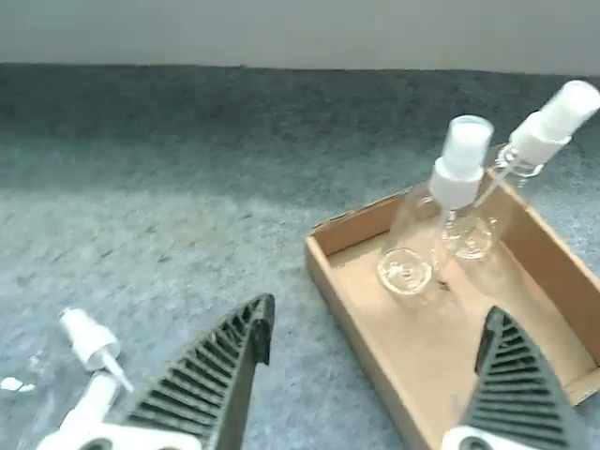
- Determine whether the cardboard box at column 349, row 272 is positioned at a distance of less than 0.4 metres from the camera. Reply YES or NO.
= YES.
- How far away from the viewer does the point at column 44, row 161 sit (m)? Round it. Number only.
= 0.35
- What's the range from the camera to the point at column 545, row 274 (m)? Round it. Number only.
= 0.30
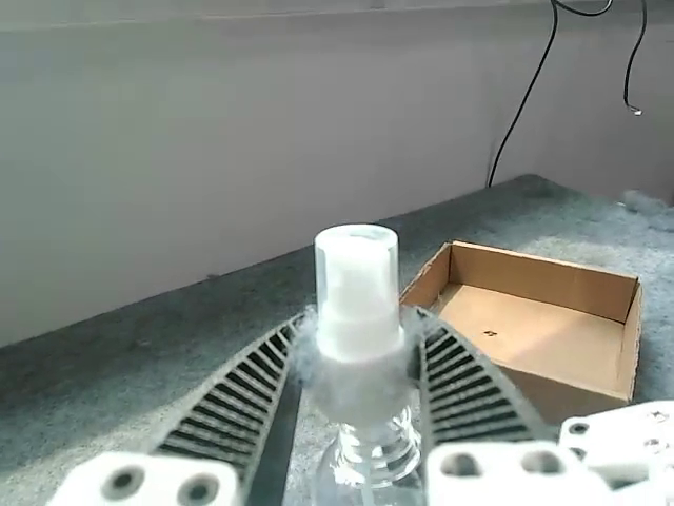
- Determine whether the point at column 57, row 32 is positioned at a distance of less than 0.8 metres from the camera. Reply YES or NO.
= YES.
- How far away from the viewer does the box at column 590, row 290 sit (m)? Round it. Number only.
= 0.39
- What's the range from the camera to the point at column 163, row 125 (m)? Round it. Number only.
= 0.42
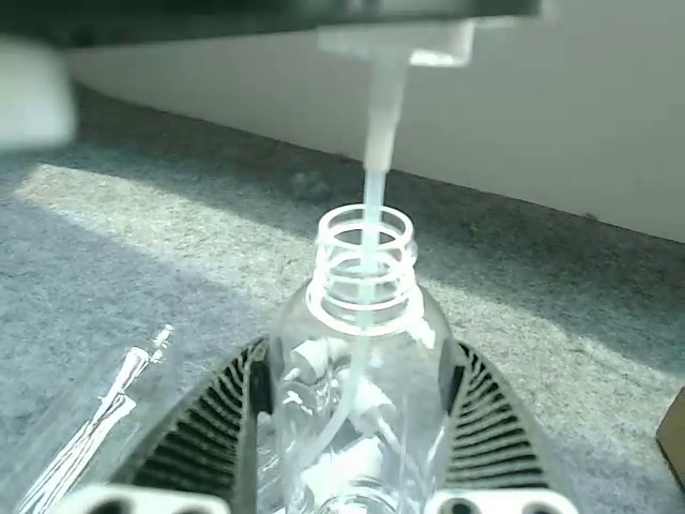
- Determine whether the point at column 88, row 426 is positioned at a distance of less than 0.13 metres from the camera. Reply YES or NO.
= NO.
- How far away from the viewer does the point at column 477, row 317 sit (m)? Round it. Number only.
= 0.32
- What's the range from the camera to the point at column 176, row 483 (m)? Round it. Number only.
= 0.08
